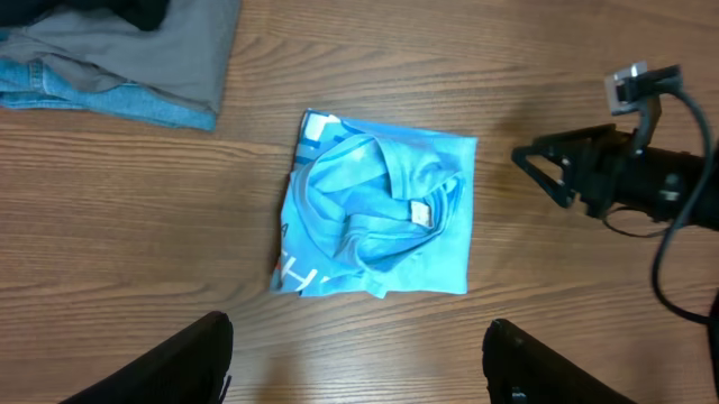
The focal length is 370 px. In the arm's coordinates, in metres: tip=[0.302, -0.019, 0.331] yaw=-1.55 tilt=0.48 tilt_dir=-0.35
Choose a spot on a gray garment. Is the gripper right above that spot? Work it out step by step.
Gray garment: pixel (103, 55)
Going straight down, the gripper lands at: (308, 232)
Gap right in the image ≈ -0.185 m
Gap up in the image ≈ 0.162 m
Image right, in the arm's axes = (cos(yaw), sin(yaw)) = (cos(-1.55), sin(-1.55)) = (0.021, -1.000)
Image up, in the arm's axes = (-sin(yaw), cos(yaw)) = (1.000, 0.021)
Move = gap right × image right + gap up × image up = -0.185 × (0.021, -1.000) + 0.162 × (1.000, 0.021) = (0.158, 0.188) m
Target = tip + move = (0.302, -0.019) + (0.158, 0.188) = (0.460, 0.169) m
Length of the move = √(0.158² + 0.188²) = 0.246 m
Lined up (within 0.02 m)? 0.246 ≥ 0.02, so no
